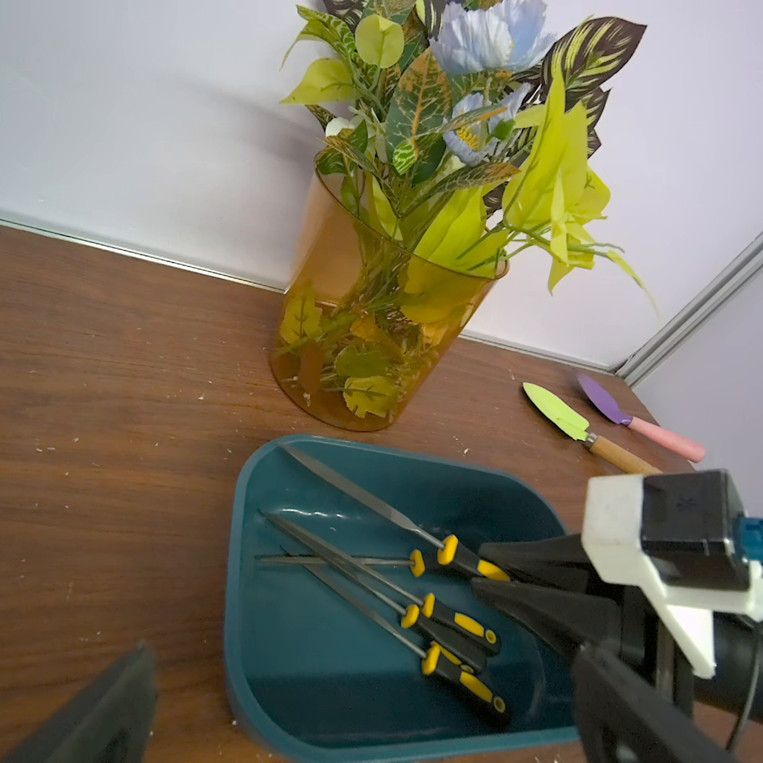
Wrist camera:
(1) What depth does the camera see the amber vase at pixel (377,311) at? [mm] Reply in plain English.
Solution: About 329 millimeters.
(2) Where is the amber vase at pixel (377,311) vertically relative to where my hand is pointing, in the wrist camera image? [mm] Reply in plain English.
Solution: Should be 5 millimeters up.
